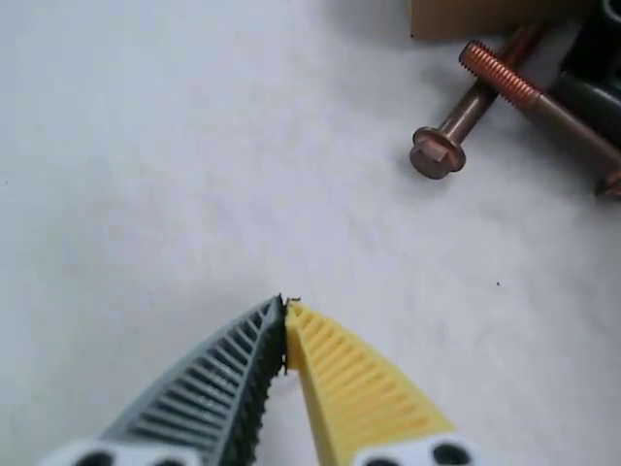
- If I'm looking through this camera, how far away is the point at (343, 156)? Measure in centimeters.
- 17.1 centimeters.
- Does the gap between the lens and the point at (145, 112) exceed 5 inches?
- Yes.
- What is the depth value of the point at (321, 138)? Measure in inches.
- 6.9 inches.
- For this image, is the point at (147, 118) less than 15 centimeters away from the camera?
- No.
